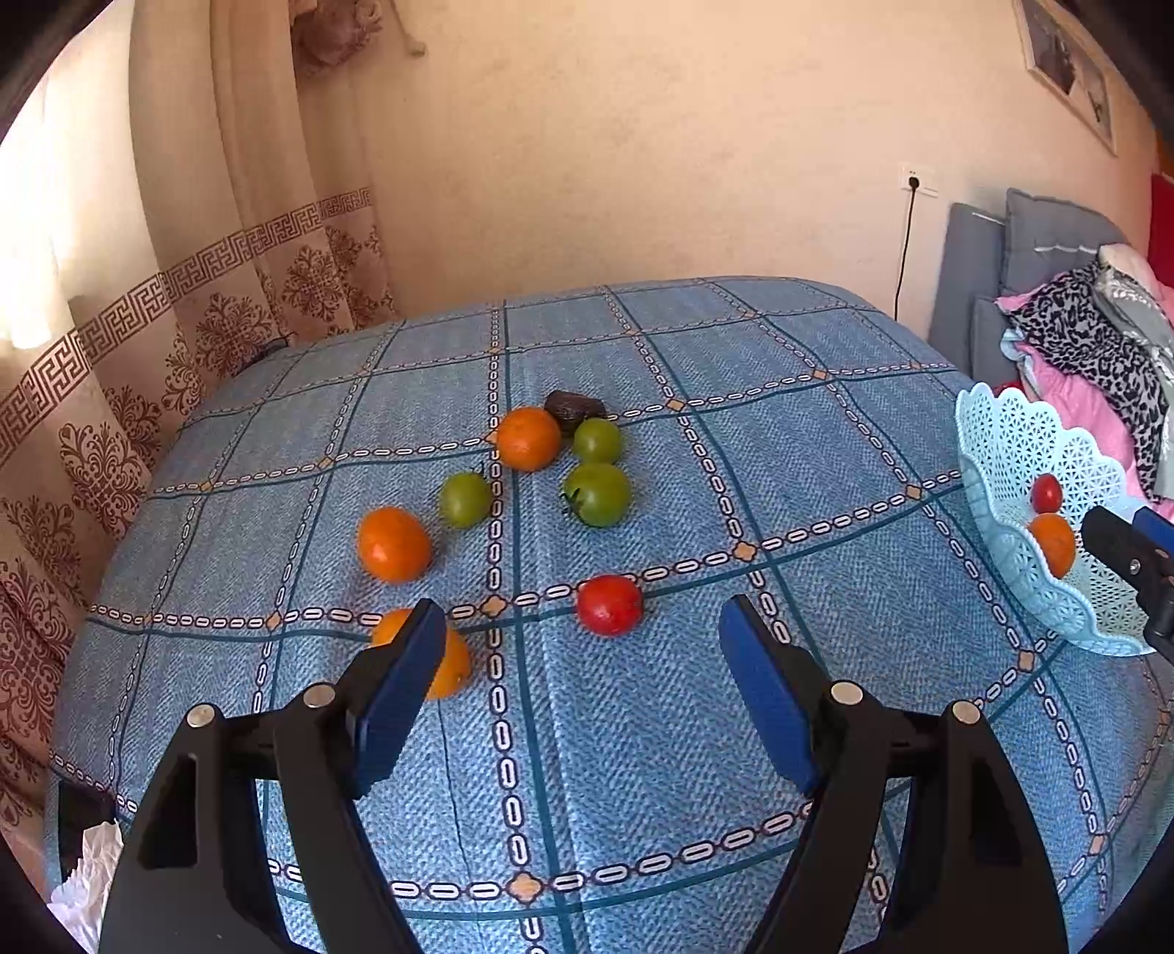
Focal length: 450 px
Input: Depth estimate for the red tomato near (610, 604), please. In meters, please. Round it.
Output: 0.18m from the camera.
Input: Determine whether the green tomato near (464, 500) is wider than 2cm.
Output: yes
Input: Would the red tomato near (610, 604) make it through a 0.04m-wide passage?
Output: yes
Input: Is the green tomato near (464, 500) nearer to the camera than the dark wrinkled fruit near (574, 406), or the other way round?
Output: Looks like the green tomato.
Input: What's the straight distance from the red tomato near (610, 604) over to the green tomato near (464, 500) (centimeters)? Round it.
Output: I'd say 10cm.
